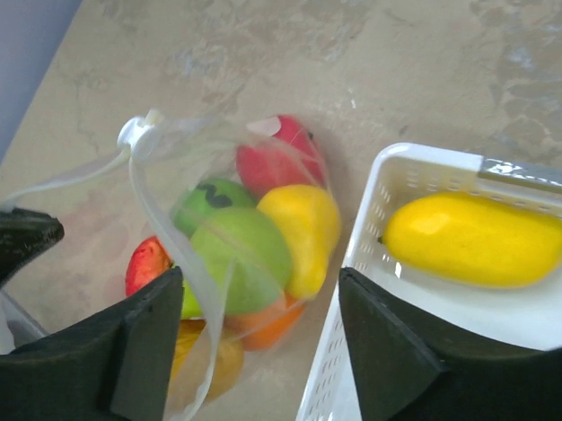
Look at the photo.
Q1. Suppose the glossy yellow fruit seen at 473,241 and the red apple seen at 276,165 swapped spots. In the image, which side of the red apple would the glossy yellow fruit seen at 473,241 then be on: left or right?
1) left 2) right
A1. 1) left

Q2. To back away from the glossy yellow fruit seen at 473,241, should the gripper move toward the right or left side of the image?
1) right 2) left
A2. 2) left

